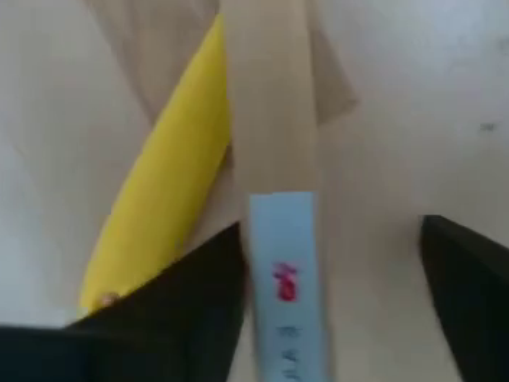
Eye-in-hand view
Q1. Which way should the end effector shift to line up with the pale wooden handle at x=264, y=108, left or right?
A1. Left

